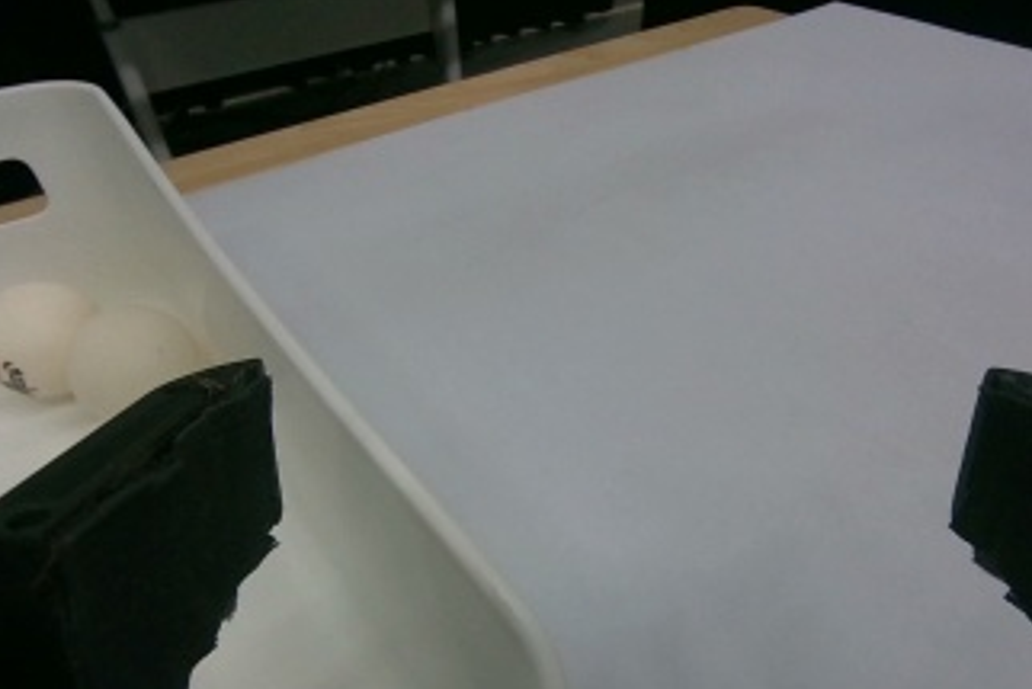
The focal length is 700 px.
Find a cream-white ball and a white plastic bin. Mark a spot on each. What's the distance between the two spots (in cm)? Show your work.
Cream-white ball: at (30, 322), depth: about 22.8 cm
White plastic bin: at (382, 652), depth: about 17.7 cm
Difference across the image: about 15.6 cm
Depth difference = 22.8 - 17.7 = 5.1 cm
Total distance = sqrt(difference across the image^2 + depth difference^2) = sqrt(15.6^2 + 5.1^2) = 16.4 cm
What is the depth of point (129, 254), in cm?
26.5
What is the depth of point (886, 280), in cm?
30.6
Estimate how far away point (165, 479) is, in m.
0.067
